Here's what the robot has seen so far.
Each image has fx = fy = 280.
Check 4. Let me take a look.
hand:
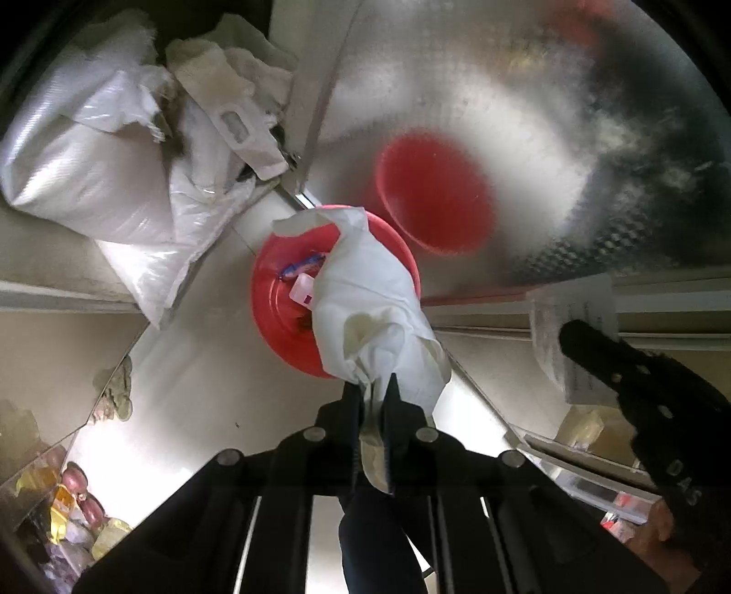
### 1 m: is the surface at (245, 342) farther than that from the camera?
no

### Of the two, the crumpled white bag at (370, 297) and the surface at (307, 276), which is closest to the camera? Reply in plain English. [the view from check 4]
Checking the crumpled white bag at (370, 297) against the surface at (307, 276), the one with less depth is the crumpled white bag at (370, 297).

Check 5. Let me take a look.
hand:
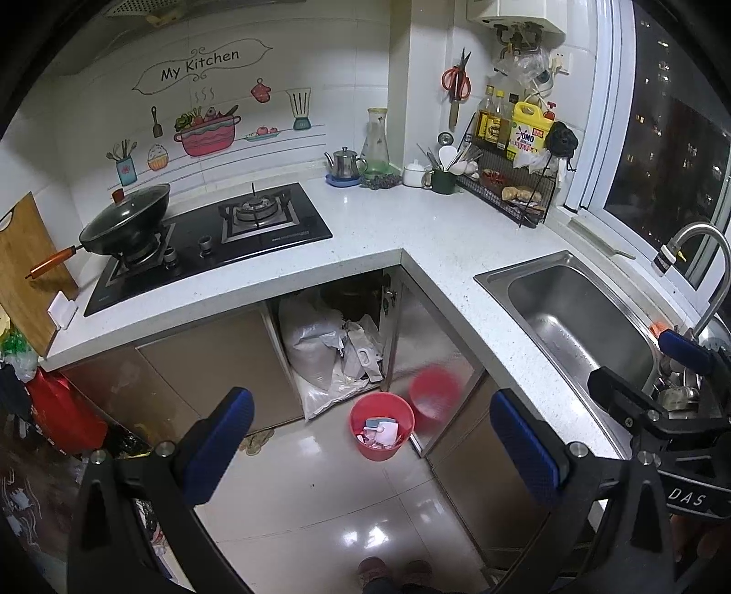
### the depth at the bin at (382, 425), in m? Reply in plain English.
Seen from the camera, the bin at (382, 425) lies at a depth of 0.979 m.

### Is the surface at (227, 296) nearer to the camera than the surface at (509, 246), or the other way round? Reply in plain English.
From the camera's viewpoint, the closer of the surface at (509, 246) and the surface at (227, 296) is the surface at (227, 296).

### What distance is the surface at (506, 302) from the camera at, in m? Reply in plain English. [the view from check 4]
Seen from the camera, the surface at (506, 302) lies at a depth of 0.304 m.

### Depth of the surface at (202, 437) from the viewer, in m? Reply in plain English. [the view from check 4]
The surface at (202, 437) appears at a camera distance of 0.469 m.

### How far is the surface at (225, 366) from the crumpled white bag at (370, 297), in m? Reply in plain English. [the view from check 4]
Going straight from the surface at (225, 366) to the crumpled white bag at (370, 297) covers 0.474 m.

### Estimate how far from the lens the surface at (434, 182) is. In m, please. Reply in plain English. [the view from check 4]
The surface at (434, 182) sits 0.247 m from the camera.

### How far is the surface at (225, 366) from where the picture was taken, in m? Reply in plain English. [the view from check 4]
The distance between the camera and the surface at (225, 366) comes out to 0.497 m.

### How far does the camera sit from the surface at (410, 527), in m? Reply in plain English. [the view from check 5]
The picture puts the surface at (410, 527) at a depth of 0.759 m.

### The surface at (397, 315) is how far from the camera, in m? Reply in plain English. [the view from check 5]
The distance between the lens and the surface at (397, 315) is 0.747 m.

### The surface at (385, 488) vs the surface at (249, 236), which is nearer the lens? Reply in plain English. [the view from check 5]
Between the surface at (385, 488) and the surface at (249, 236), the lens is nearest to the surface at (249, 236).

